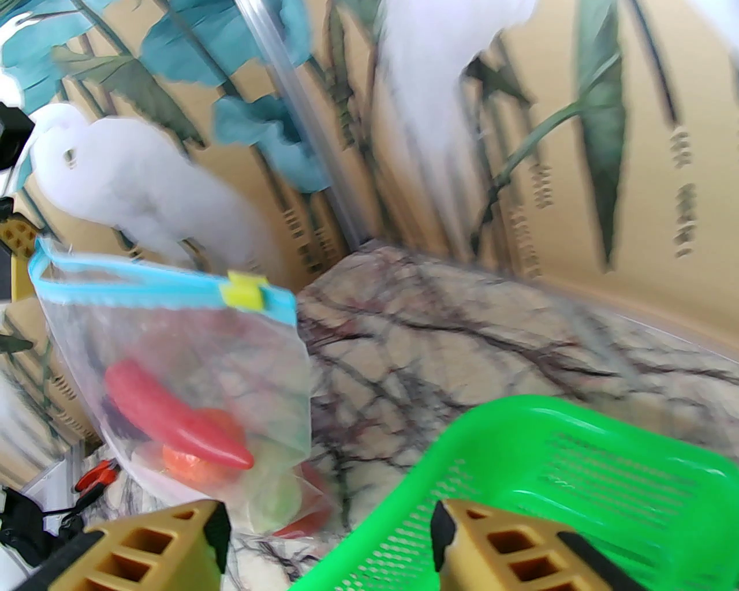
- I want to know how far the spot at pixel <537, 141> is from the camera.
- Maybe 36.1 cm.
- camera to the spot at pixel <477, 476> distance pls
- 26.0 cm or so.
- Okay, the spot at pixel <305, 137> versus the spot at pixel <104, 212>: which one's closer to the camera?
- The nearer one is the spot at pixel <104, 212>.
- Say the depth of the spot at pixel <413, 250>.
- Close to 66.3 cm.
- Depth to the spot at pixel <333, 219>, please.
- Close to 79.0 cm.
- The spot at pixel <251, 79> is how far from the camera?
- Maybe 61.4 cm.
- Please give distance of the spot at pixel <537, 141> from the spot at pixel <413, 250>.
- My estimate is 32.8 cm.
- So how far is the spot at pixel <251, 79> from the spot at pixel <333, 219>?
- Just about 33.2 cm.
